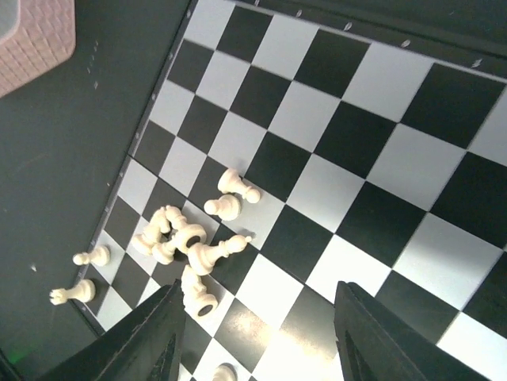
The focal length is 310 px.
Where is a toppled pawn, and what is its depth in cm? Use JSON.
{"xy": [203, 255], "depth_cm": 18.1}
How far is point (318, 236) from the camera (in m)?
0.165
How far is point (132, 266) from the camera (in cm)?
22.9
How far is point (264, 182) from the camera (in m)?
0.182
